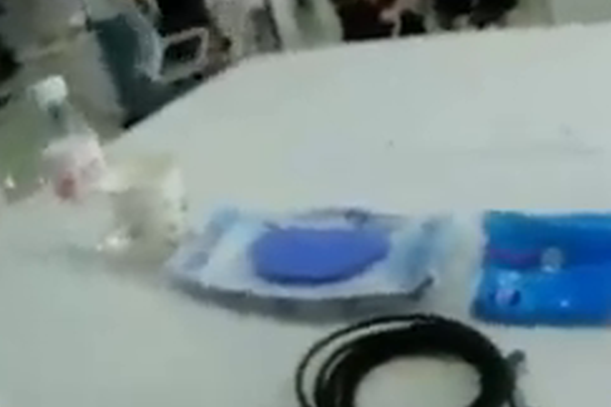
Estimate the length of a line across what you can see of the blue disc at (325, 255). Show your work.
Actual size ≈ 10.6 cm
Edges: (250, 255), (385, 255)
Size in the image = 385 - 250 = 135 px
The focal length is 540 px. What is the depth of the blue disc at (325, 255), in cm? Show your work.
Distance = focal length * actual size / size in the image = 540 * 10.6 / 135 = 42.4 cm
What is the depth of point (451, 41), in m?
1.00
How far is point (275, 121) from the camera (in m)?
0.77
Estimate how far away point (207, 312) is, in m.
0.38
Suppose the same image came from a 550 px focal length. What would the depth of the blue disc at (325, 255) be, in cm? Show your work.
Distance = focal length * actual size / size in the image = 550 * 10.6 / 135 = 43.2 cm
